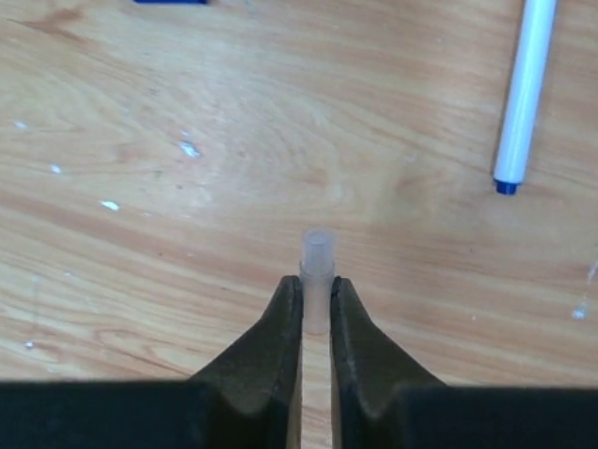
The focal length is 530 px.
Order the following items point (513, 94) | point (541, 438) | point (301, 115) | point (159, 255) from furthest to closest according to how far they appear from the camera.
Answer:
point (159, 255)
point (301, 115)
point (513, 94)
point (541, 438)

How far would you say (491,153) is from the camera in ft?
0.600

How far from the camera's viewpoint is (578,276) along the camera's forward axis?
191 mm

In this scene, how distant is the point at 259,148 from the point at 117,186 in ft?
0.202

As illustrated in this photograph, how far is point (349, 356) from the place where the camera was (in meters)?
0.090

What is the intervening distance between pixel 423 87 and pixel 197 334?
138mm

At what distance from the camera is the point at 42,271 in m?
0.234

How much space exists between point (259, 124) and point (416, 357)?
11.2 cm

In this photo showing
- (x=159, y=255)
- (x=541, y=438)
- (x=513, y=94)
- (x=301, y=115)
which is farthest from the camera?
(x=159, y=255)

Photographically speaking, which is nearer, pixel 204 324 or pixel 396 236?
pixel 396 236

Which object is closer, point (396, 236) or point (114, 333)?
point (396, 236)

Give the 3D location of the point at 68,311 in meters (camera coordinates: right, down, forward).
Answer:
(-0.102, 0.039, 0.239)

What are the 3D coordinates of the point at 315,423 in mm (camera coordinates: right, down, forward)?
(7, 88, 234)

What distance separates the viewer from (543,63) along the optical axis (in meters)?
0.164

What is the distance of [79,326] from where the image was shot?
0.788 ft

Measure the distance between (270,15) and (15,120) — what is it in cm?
11.2

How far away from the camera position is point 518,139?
171 millimetres

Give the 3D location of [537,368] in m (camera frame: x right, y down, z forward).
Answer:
(0.095, 0.057, 0.206)

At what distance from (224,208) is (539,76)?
122mm

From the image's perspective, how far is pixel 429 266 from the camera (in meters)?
0.200

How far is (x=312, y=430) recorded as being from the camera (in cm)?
23.5

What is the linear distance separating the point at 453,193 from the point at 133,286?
5.42 inches

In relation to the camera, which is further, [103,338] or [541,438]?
[103,338]
